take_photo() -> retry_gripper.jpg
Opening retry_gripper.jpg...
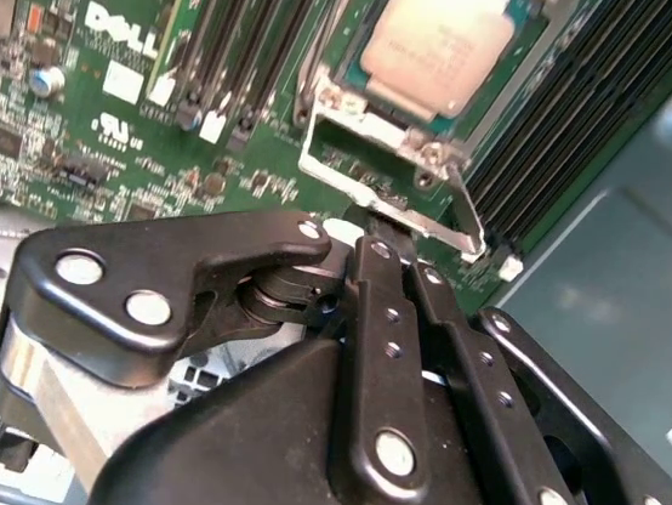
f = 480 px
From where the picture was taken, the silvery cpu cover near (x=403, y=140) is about 7.3 inches away.
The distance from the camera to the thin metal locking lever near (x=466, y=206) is 7.5 inches.
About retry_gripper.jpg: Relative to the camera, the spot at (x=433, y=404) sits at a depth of 3.4 inches.
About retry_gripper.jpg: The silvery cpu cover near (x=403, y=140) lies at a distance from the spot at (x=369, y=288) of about 4.0 inches.
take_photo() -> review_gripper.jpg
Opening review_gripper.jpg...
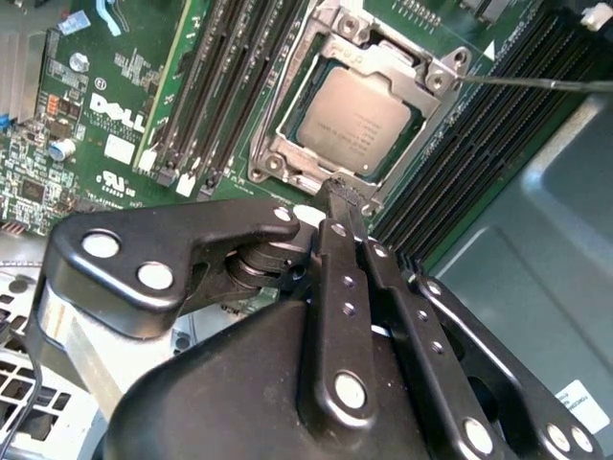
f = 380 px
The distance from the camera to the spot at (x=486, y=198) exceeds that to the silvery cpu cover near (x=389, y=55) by 1.7 inches.
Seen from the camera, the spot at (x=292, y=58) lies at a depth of 6.5 inches.
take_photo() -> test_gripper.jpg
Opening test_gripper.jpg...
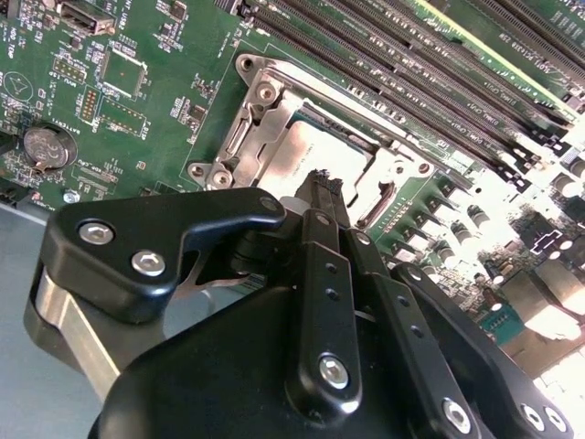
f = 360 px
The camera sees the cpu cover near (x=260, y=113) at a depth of 6.2 inches.
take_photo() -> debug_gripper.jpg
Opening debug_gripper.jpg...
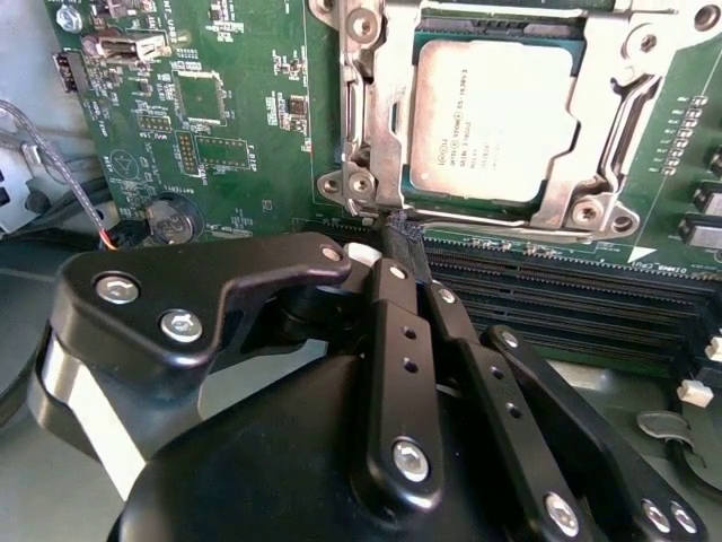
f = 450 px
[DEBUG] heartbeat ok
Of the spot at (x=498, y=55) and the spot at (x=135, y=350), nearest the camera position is the spot at (x=135, y=350).
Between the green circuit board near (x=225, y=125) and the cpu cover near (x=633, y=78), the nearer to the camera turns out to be the cpu cover.
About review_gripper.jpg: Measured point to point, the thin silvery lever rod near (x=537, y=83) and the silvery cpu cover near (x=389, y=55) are 2.4 inches apart.
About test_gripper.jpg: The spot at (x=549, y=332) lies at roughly 7.4 inches from the camera.
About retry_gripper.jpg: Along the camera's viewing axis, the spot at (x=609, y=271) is 7.0 inches out.
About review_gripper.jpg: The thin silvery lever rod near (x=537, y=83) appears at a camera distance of 4.9 inches.
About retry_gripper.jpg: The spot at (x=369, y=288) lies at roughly 3.9 inches from the camera.
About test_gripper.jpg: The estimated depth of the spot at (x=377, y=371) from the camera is 3.1 inches.
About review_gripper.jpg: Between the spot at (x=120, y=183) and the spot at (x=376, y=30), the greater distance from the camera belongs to the spot at (x=120, y=183).
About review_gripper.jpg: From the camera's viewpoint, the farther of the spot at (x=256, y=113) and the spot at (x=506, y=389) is the spot at (x=256, y=113).
